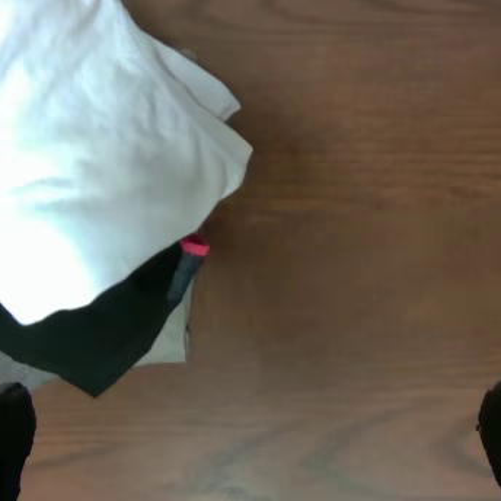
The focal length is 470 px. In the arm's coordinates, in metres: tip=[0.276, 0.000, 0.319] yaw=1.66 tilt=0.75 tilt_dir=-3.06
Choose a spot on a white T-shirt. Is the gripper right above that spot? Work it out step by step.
White T-shirt: pixel (40, 150)
Where the gripper would land: (254, 389)
Error right in the image ≈ -0.130 m
Error up in the image ≈ 0.136 m
Image right, in the arm's axes = (cos(yaw), sin(yaw)) = (cos(1.66), sin(1.66)) = (-0.089, 0.996)
Image up, in the arm's axes = (-sin(yaw), cos(yaw)) = (-0.996, -0.089)
Move = error right · image right + error up · image up = -0.130 · (-0.089, 0.996) + 0.136 · (-0.996, -0.089) = (-0.124, -0.142) m
Target = tip + move = (0.276, 0.000) + (-0.124, -0.142) = (0.152, -0.142) m
Length of the move = √((-0.124)² + (-0.142)²) = 0.189 m
Lined up (within 0.02 m)? 0.189 ≥ 0.02, so no
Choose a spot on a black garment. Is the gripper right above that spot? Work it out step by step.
Black garment: pixel (82, 334)
Where the gripper would land: (254, 389)
Error right in the image ≈ -0.114 m
Error up in the image ≈ 0.034 m
Image right, in the arm's axes = (cos(yaw), sin(yaw)) = (cos(1.66), sin(1.66)) = (-0.089, 0.996)
Image up, in the arm's axes = (-sin(yaw), cos(yaw)) = (-0.996, -0.089)
Move = error right · image right + error up · image up = -0.114 · (-0.089, 0.996) + 0.034 · (-0.996, -0.089) = (-0.024, -0.117) m
Target = tip + move = (0.276, 0.000) + (-0.024, -0.117) = (0.252, -0.117) m
Length of the move = √((-0.024)² + (-0.117)²) = 0.119 m
Lined up (within 0.02 m)? 0.119 ≥ 0.02, so no
